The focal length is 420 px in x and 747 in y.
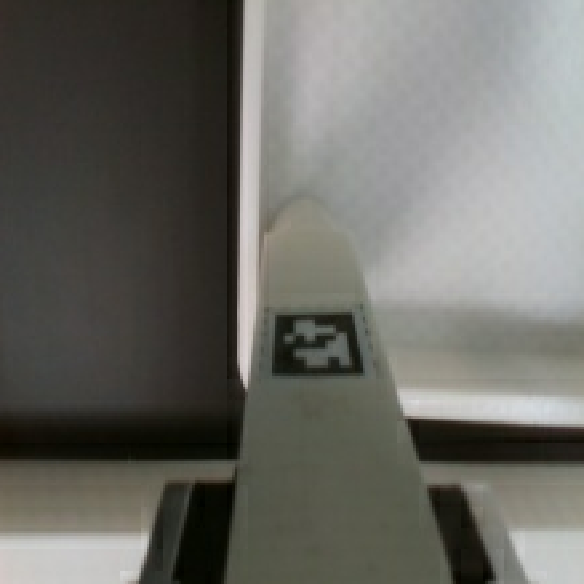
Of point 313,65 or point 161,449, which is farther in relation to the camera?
point 161,449

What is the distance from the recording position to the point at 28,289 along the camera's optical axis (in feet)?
0.59

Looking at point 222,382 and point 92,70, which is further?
point 222,382

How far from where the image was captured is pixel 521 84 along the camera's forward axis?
0.17 m

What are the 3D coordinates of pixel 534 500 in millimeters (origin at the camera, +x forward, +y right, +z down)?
(191, 110, 53)

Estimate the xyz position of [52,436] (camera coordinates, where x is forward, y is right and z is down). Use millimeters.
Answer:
(193, -109, 37)

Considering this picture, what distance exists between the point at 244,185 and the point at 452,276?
0.308 feet

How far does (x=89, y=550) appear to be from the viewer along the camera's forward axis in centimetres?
16.8

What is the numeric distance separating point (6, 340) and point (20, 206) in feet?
0.12

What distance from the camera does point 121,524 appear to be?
172 millimetres

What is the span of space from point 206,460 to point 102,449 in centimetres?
4.7

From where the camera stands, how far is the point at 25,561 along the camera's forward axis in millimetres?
169

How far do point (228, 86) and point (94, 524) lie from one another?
112 mm

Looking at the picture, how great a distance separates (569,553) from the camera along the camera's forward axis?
18.5 cm

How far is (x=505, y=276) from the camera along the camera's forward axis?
183 millimetres

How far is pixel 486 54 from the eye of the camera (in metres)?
0.17

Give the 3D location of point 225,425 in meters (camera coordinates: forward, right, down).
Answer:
(0.195, -0.031, 0.035)

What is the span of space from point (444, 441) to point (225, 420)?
9.5 centimetres

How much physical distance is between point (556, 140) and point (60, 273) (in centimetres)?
20.9

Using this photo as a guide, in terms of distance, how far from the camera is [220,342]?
0.19 m
